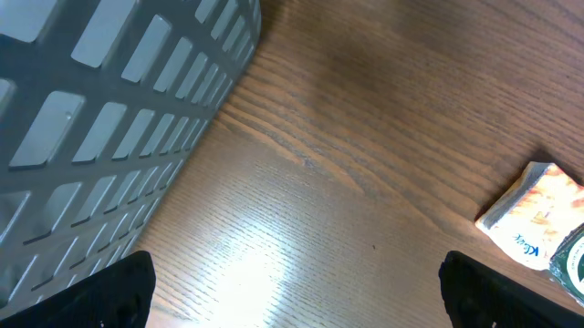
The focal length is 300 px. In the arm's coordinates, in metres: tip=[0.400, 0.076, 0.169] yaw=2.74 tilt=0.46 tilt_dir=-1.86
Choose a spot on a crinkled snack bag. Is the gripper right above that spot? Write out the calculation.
Crinkled snack bag: at (536, 214)
Where the gripper would land: (305, 200)
Offset right in the picture ≈ 0.183 m
Offset up in the picture ≈ -0.005 m
Picture right, in the arm's axes = (cos(yaw), sin(yaw)) = (cos(2.74), sin(2.74)) = (-0.920, 0.391)
Picture up, in the arm's axes = (-sin(yaw), cos(yaw)) = (-0.391, -0.920)
Move = offset right × picture right + offset up × picture up = 0.183 × (-0.920, 0.391) + (-0.005) × (-0.391, -0.920) = (-0.166, 0.076) m
New position = tip + move = (0.400, 0.076) + (-0.166, 0.076) = (0.234, 0.152) m
Distance to move = √((-0.166)² + 0.076²) = 0.183 m
Lined up (within 0.02 m)? 0.183 ≥ 0.02, so no
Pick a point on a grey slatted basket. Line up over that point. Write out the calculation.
Grey slatted basket: at (122, 68)
Where the gripper would land: (305, 200)
Offset right in the picture ≈ -0.068 m
Offset up in the picture ≈ 0.071 m
Picture right, in the arm's axes = (cos(yaw), sin(yaw)) = (cos(2.74), sin(2.74)) = (-0.920, 0.391)
Picture up, in the arm's axes = (-sin(yaw), cos(yaw)) = (-0.391, -0.920)
Move = offset right × picture right + offset up × picture up = -0.068 × (-0.920, 0.391) + 0.071 × (-0.391, -0.920) = (0.035, -0.092) m
New position = tip + move = (0.400, 0.076) + (0.035, -0.092) = (0.435, -0.016) m
Distance to move = √(0.035² + (-0.092)²) = 0.098 m
Lined up already (within 0.02 m)? 0.098 ≥ 0.02, so no
